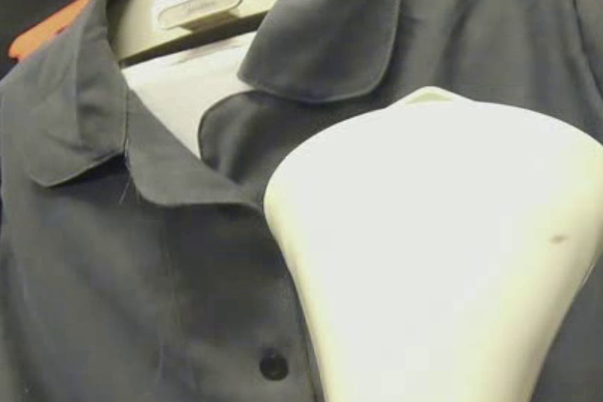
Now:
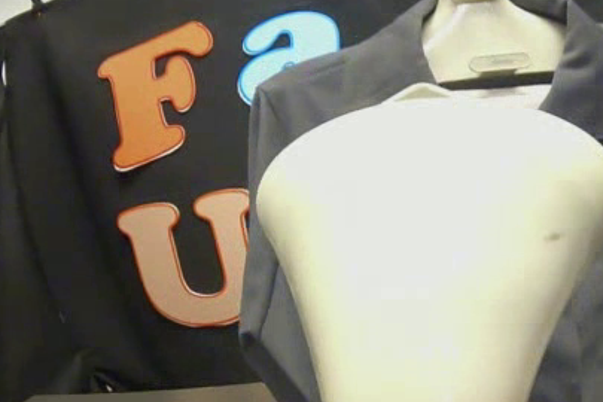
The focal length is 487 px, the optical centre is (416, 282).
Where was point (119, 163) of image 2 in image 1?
hidden
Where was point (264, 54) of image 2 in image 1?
hidden
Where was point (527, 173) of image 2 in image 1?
moved
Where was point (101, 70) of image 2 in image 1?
[13, 49]
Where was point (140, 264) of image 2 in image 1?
hidden
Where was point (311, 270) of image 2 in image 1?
moved
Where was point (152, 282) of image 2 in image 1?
hidden
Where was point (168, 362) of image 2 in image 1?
hidden
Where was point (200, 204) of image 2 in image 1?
hidden
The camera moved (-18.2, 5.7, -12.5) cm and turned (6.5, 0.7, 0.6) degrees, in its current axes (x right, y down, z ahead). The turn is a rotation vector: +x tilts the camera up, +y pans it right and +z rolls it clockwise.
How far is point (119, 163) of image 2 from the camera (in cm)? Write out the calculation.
In image 1: hidden, so can't triangulate
Depth: about 91.8 cm
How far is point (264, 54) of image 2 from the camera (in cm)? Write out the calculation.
In image 1: hidden, so can't triangulate
Depth: about 87.4 cm
